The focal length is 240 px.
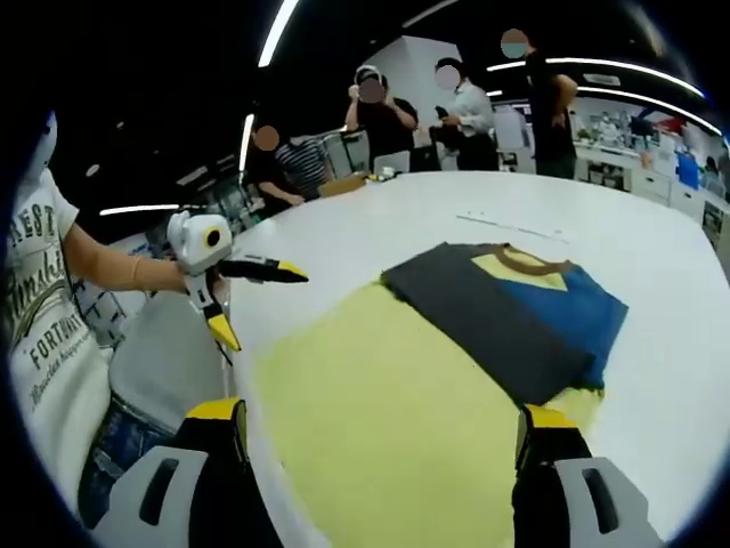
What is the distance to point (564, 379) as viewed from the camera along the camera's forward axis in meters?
0.16

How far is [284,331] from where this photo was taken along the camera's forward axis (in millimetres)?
364

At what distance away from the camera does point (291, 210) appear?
1.53 m

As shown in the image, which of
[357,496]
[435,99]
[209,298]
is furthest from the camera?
[435,99]

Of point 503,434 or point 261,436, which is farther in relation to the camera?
point 261,436

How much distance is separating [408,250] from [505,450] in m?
0.38

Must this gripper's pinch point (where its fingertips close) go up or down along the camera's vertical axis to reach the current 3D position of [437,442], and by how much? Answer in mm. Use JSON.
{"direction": "down", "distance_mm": 67}

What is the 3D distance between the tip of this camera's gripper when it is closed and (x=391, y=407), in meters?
0.10

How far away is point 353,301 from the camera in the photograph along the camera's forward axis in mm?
373

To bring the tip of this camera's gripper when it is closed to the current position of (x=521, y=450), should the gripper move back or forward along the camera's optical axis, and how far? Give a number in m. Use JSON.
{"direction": "back", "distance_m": 0.058}

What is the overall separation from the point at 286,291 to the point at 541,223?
1.811 ft

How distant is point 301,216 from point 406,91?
9.387ft

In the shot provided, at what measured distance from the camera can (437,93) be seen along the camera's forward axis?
2.25 metres

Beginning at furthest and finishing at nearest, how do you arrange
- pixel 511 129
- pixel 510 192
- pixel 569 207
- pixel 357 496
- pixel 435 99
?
pixel 435 99, pixel 511 129, pixel 510 192, pixel 569 207, pixel 357 496

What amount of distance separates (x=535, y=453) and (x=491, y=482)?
0.11 m

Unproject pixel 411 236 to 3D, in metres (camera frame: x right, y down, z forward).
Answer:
(0.077, -0.119, 0.514)

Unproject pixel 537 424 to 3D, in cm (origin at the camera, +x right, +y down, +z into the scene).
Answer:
(6.6, 5.4, 7.2)

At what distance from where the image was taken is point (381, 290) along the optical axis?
0.37 metres

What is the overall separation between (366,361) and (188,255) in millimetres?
258

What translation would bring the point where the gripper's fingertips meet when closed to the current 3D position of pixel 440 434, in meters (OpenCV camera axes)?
(0.042, 0.063, 0.043)

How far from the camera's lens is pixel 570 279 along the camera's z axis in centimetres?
24.7

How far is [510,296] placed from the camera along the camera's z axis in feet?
0.88

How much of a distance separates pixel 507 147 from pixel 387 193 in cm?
189.3

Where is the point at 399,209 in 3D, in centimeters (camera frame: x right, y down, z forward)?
(7.5, -25.9, 72.9)

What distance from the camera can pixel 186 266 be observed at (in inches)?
9.45

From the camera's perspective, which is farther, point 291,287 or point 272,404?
point 291,287

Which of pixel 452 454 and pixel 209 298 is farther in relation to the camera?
pixel 209 298
